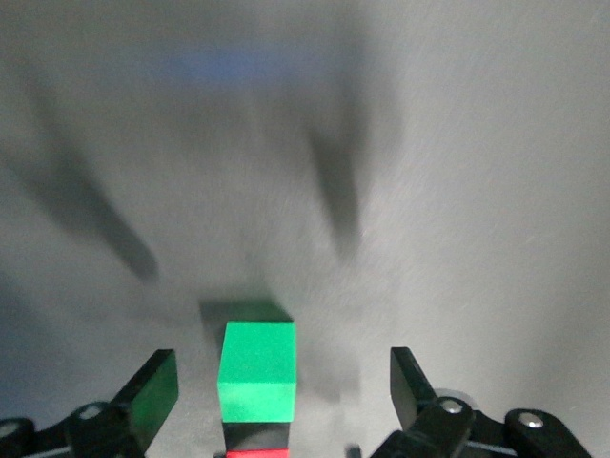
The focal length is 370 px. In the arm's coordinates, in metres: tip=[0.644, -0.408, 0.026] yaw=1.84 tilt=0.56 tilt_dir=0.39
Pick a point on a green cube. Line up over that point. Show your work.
Green cube: pixel (258, 383)
Going straight down, the gripper lands at: (284, 372)
Gap right in the picture ≈ -0.010 m
Gap up in the picture ≈ 0.009 m (as if seen from straight overhead; perspective puts the point's pixel below the landing spot)
Picture right, in the arm's axes = (cos(yaw), sin(yaw)) = (cos(1.84), sin(1.84)) = (-0.266, 0.964)
Picture up, in the arm's axes = (-sin(yaw), cos(yaw)) = (-0.964, -0.266)
Move = gap right × picture right + gap up × picture up = -0.010 × (-0.266, 0.964) + 0.009 × (-0.964, -0.266) = (-0.006, -0.012) m
New position = tip + move = (0.644, -0.408) + (-0.006, -0.012) = (0.638, -0.420) m
Length of the move = √((-0.006)² + (-0.012)²) = 0.013 m
Lined up before moving (within 0.02 m)? 0.013 < 0.02, so yes
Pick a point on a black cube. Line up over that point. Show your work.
Black cube: pixel (255, 438)
Going straight down, the gripper lands at: (284, 372)
Gap right in the picture ≈ -0.017 m
Gap up in the picture ≈ -0.042 m
Picture right, in the arm's axes = (cos(yaw), sin(yaw)) = (cos(1.84), sin(1.84)) = (-0.266, 0.964)
Picture up, in the arm's axes = (-sin(yaw), cos(yaw)) = (-0.964, -0.266)
Move = gap right × picture right + gap up × picture up = -0.017 × (-0.266, 0.964) + (-0.042) × (-0.964, -0.266) = (0.045, -0.005) m
New position = tip + move = (0.644, -0.408) + (0.045, -0.005) = (0.689, -0.413) m
Length of the move = √(0.045² + (-0.005)²) = 0.045 m
Lined up before moving (within 0.02 m)? 0.045 ≥ 0.02, so no
